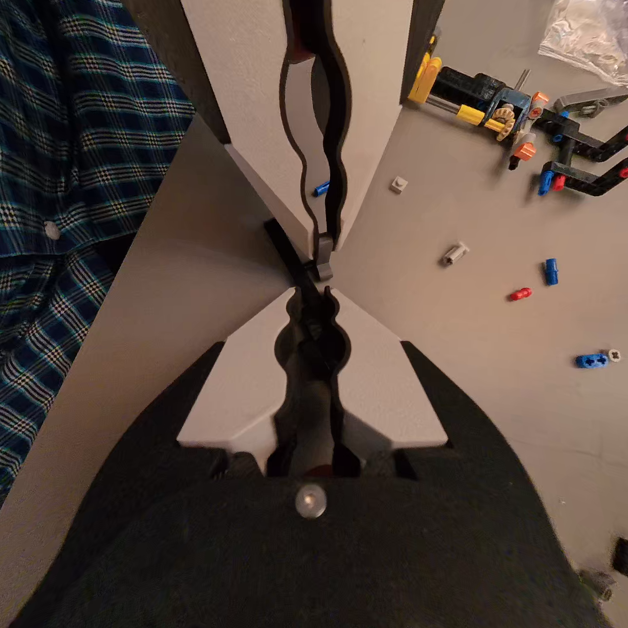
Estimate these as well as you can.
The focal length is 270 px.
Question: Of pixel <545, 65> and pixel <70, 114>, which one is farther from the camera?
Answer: pixel <545, 65>

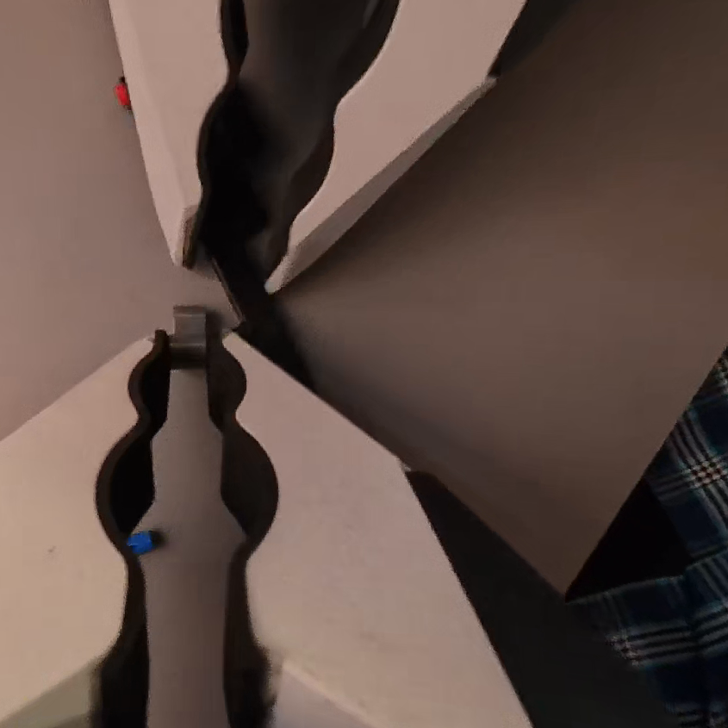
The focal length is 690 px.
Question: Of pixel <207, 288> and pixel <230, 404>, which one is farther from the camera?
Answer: pixel <207, 288>

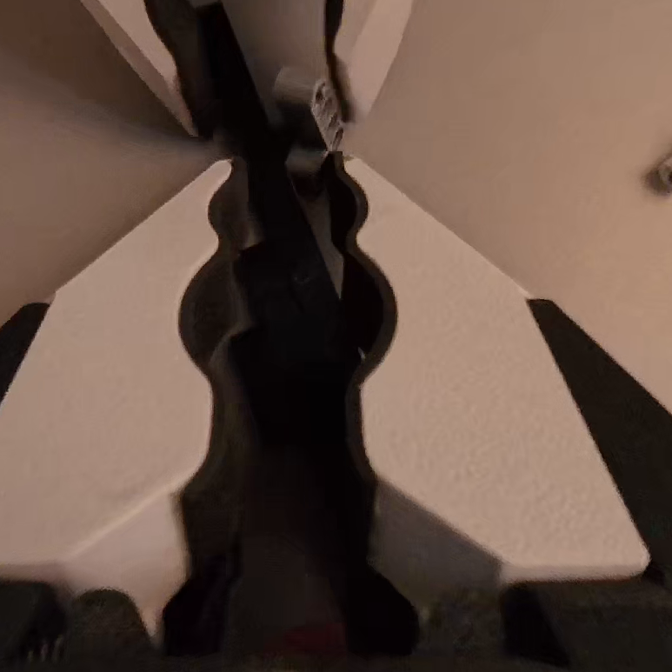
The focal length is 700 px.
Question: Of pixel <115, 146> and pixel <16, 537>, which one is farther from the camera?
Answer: pixel <115, 146>

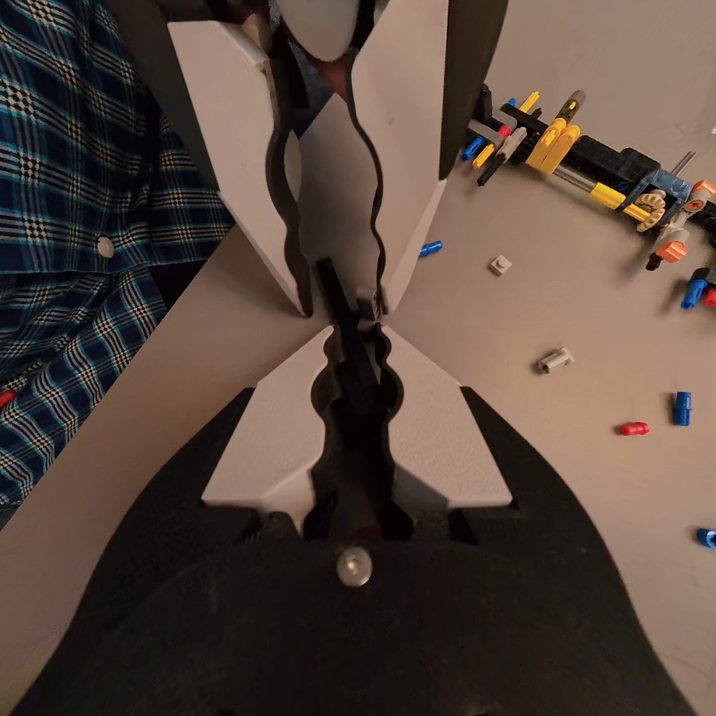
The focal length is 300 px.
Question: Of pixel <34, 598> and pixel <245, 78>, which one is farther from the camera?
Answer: pixel <34, 598>

